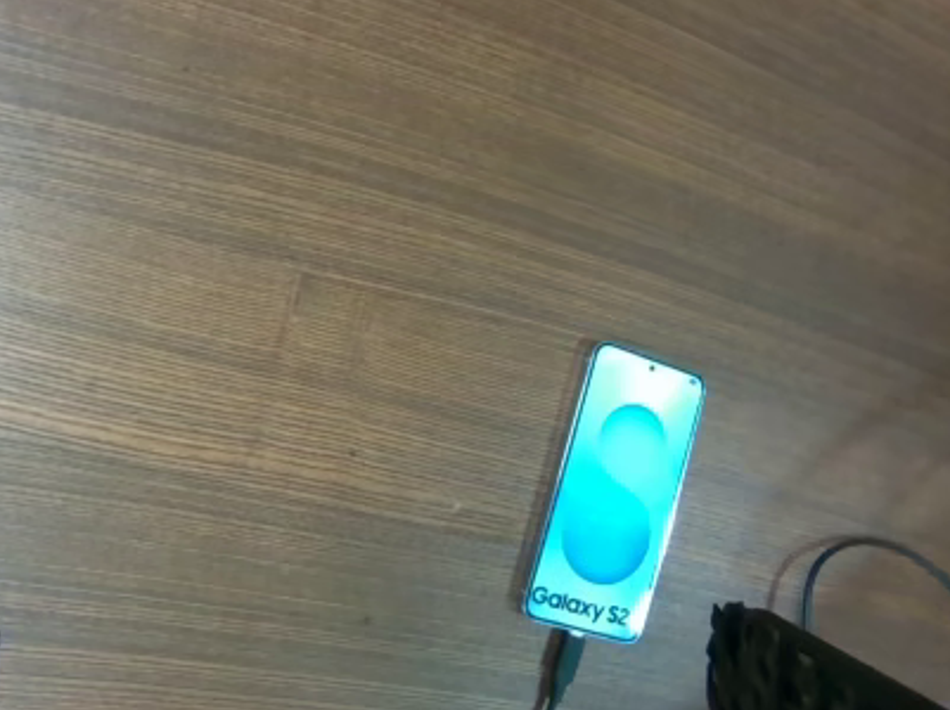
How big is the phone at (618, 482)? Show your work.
Actual span ≈ 14.6 cm
Edges: (579, 633), (652, 358)
Span in pixels = √((652 - 579)² + (633 - 358)²) = 285 px
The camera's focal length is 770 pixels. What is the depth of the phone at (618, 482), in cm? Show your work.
Distance = focal length · actual span / span in pixels = 770 · 14.6 / 285 = 39.4 cm
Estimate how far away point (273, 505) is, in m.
0.356
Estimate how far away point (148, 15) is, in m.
0.345
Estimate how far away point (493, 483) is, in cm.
38.5
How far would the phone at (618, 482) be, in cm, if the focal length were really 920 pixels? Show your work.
Distance = focal length · actual span / span in pixels = 920 · 14.6 / 285 = 47.1 cm
